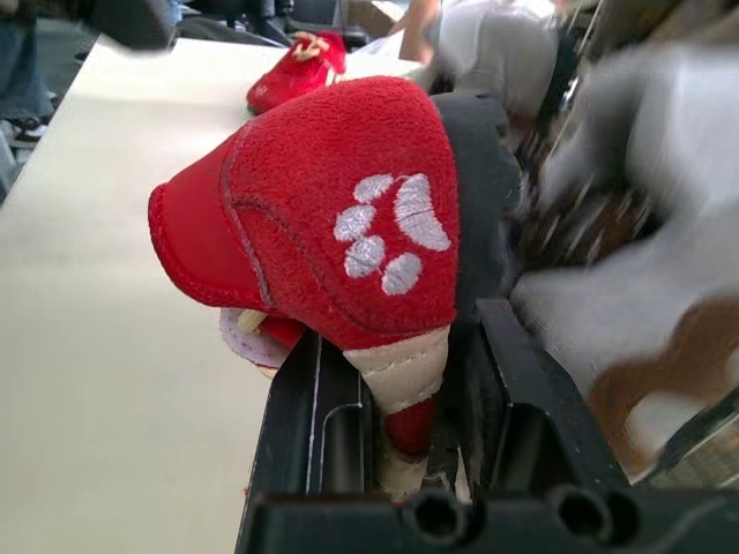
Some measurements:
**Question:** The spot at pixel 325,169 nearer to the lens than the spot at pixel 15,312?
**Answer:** yes

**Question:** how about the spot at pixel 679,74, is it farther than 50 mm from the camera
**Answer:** yes

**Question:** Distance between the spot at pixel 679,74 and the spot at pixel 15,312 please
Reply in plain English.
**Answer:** Straight-line distance, the spot at pixel 679,74 to the spot at pixel 15,312: 338 mm.

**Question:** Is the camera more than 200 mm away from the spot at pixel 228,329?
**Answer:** no

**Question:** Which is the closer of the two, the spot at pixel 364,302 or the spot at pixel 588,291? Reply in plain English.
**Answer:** Comparing the spot at pixel 364,302 with the spot at pixel 588,291, the nearer to the camera is the spot at pixel 364,302.

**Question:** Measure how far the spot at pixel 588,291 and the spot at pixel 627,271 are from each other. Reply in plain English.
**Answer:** The distance separating the spot at pixel 588,291 and the spot at pixel 627,271 is roughly 8 mm.

